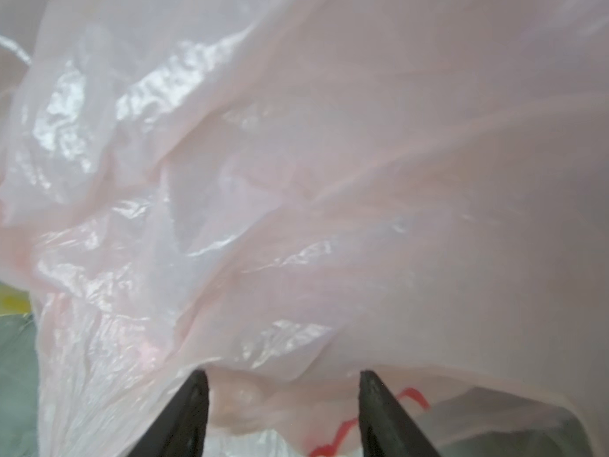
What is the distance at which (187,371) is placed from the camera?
14.2 centimetres

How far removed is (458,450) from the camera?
164mm

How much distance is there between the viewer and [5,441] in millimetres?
185

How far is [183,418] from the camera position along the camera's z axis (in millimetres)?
73

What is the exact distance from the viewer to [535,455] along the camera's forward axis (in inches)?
6.34

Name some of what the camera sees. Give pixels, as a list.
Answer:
- flat pink bag [270, 162]
